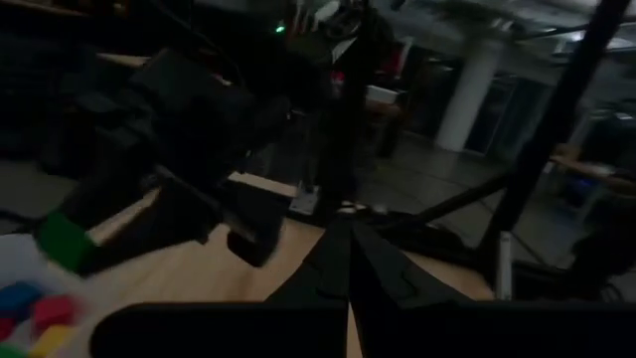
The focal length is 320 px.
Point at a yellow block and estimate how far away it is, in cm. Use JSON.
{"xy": [56, 334], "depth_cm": 29.4}
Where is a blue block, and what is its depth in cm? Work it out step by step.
Pixel: (21, 293)
Edges: (21, 281), (21, 320)
Size in pixels = 320 - 281 = 39 px
True size ≈ 4.1 cm
Depth = focal length × true size / size in pixels = 320 × 4.1 / 39 = 33.6 cm
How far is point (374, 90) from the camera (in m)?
2.512
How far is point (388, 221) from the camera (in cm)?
75.8
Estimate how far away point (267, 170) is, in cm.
304.0
